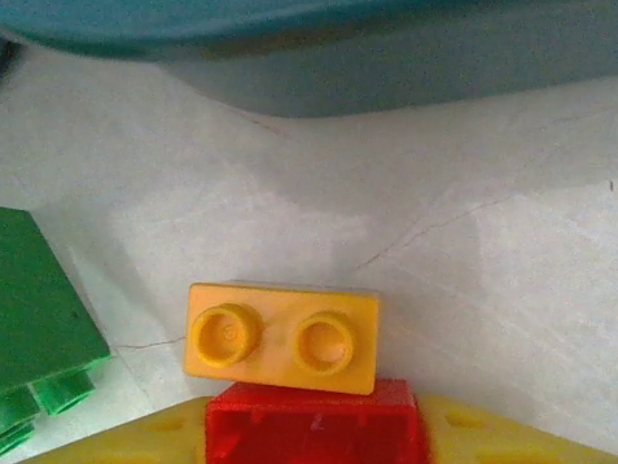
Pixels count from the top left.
Straight-line distance, the yellow lego at 284,333 to the red lego at 316,463?
2.0 cm
What is the true 3D distance from the spot at pixel 323,228 to the spot at pixel 406,188?
1.8 cm
How far does the camera sit from the red lego at 316,463?
7.2 cm
Depth reading at the yellow lego at 284,333?
8.1 cm
depth from camera for the spot at pixel 445,119
9.8 cm
Would you say the spot at pixel 343,191 sits under 8 cm away from the camera? True or false?
false
Report the depth value at the spot at pixel 575,100.
9.4 cm
Are the camera and the spot at pixel 451,208 separated by more than 7.1 cm? True or false?
true
